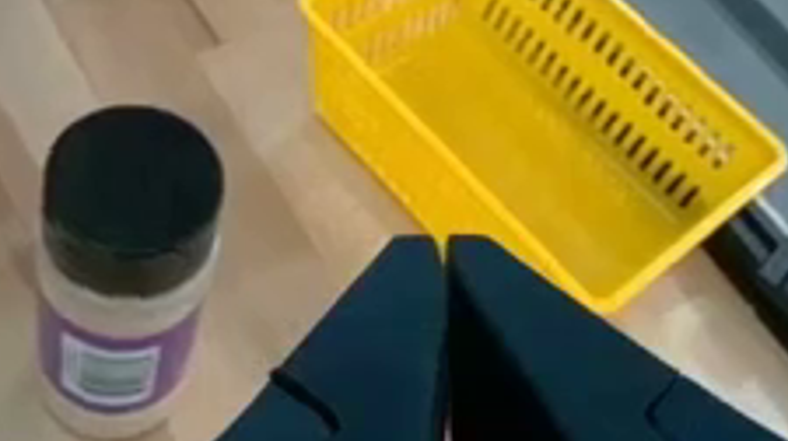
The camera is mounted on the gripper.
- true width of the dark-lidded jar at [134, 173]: 0.04m.
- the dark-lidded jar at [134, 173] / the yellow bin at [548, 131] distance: 0.22m.
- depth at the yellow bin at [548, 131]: 0.46m.
